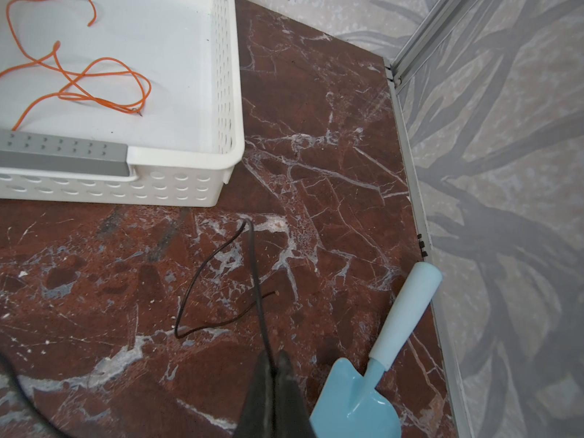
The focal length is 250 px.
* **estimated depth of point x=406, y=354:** 9.5in
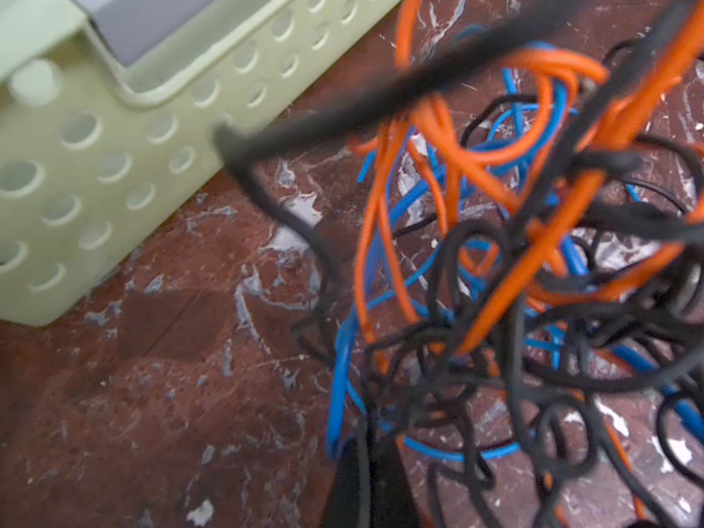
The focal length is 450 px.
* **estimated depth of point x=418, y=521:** 3.0in
